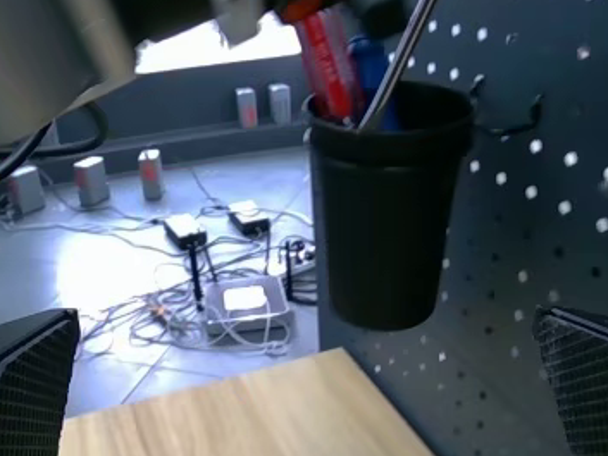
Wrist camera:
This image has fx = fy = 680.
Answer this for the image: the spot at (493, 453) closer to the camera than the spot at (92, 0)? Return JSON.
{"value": false}
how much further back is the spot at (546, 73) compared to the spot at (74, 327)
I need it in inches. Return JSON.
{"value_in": 8.7}
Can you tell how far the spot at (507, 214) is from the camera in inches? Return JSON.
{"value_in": 14.4}
